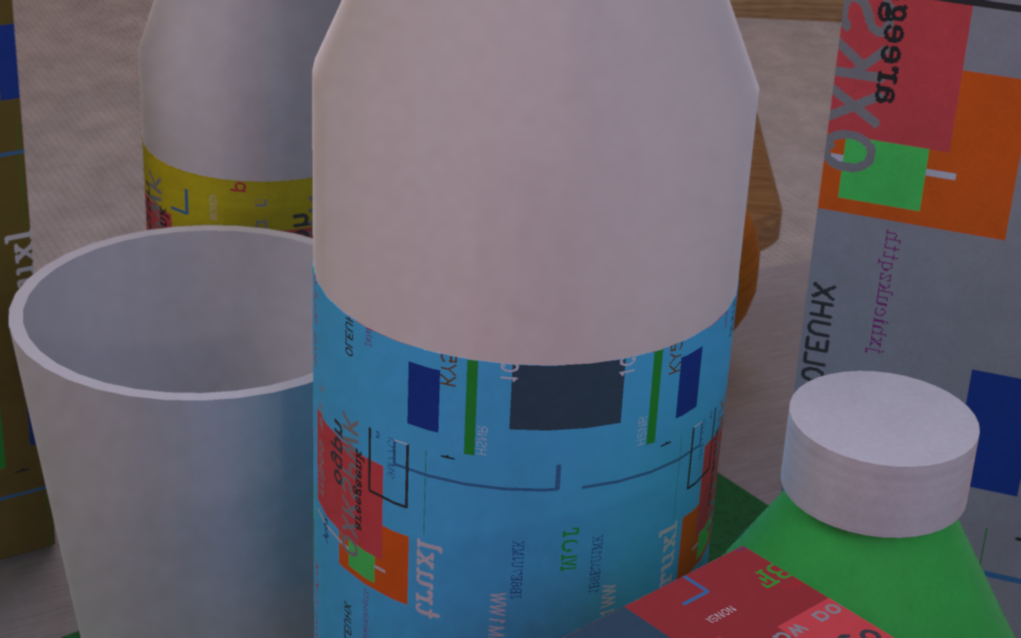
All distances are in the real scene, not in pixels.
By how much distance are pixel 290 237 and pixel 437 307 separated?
0.498 ft

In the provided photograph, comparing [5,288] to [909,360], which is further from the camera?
[5,288]

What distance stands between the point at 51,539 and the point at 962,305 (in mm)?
256

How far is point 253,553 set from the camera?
409 millimetres

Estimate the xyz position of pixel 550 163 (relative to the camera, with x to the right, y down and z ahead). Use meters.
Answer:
(0.006, -0.024, 0.293)

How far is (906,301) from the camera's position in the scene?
405mm

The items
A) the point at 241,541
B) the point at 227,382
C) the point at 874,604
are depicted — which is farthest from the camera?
the point at 227,382

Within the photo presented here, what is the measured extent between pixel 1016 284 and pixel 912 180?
0.031 meters

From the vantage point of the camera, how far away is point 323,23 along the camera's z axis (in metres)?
0.450

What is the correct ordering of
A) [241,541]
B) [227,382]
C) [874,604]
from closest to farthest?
[874,604]
[241,541]
[227,382]

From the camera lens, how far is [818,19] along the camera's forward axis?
10.738ft

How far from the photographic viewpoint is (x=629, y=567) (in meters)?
0.334

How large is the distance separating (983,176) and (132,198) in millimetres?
2197

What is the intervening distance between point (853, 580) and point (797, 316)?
0.365 metres

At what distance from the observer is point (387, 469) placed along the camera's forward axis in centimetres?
32.7

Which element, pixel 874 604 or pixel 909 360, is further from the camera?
pixel 909 360

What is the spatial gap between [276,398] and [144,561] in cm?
5.1

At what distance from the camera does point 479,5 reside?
29.2 centimetres

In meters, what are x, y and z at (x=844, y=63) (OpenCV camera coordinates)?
(0.068, -0.052, 0.387)

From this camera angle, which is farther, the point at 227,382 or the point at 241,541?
the point at 227,382

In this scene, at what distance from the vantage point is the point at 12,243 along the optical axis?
47.4cm

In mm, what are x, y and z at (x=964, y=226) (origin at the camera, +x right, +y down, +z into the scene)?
(94, -19, 393)

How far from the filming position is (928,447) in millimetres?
296
